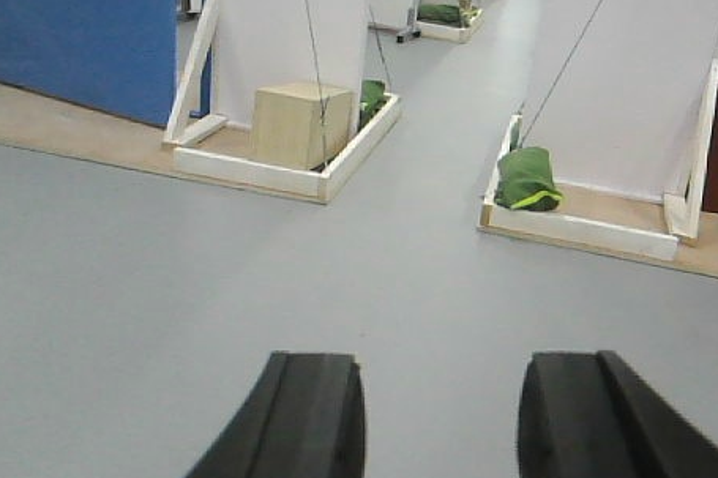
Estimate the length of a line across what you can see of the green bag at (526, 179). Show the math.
True span ≈ 18.0 cm
Edges: (499, 179), (553, 179)
Apparent span = 553 − 499 = 54 px
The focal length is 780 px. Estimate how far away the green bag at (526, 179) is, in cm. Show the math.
Distance = focal length × true span ÷ apparent span = 780 × 18.0 ÷ 54 = 260.0 cm
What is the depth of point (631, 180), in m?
3.032
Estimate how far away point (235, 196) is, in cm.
256.6
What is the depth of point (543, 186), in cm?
256.3
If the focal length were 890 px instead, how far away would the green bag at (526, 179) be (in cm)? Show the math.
Distance = focal length × true span ÷ apparent span = 890 × 18.0 ÷ 54 = 296.7 cm
